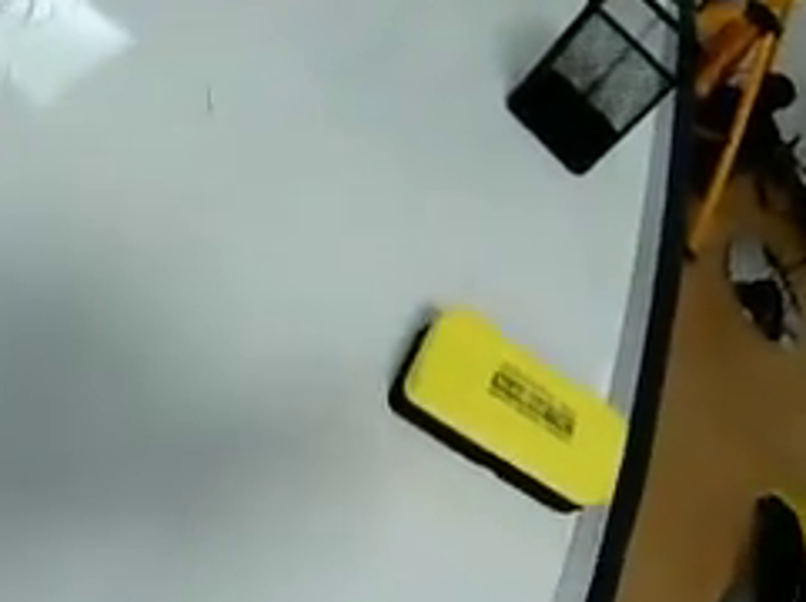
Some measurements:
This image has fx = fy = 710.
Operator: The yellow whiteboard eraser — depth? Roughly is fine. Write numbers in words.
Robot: two hundred eighty-three millimetres
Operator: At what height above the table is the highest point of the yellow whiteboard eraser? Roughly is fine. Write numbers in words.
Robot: twenty-seven millimetres
